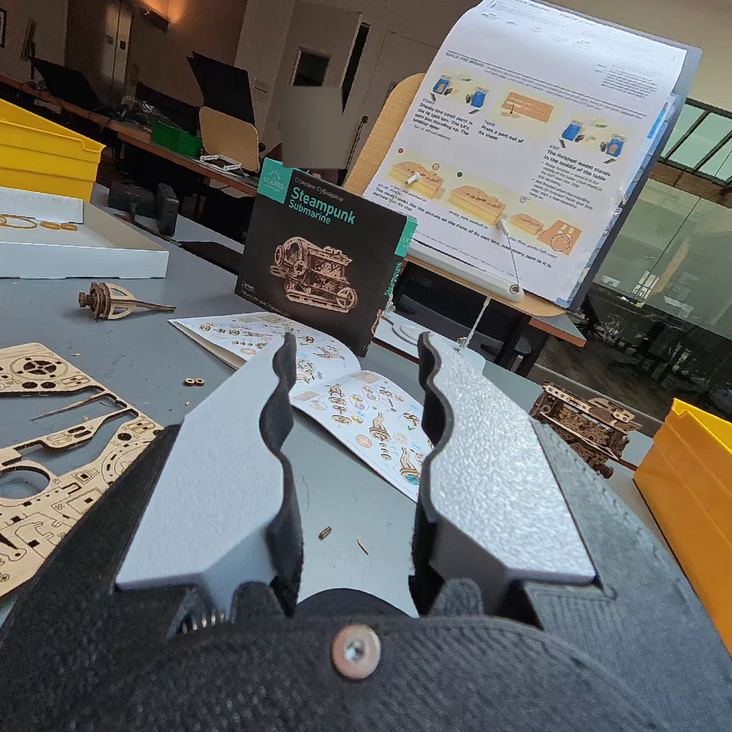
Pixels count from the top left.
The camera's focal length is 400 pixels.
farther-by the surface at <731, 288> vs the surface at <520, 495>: 3550 millimeters
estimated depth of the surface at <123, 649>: 53 millimeters
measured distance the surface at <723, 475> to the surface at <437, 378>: 370 millimeters
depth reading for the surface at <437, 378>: 107 millimeters
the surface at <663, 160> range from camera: 3719 millimeters
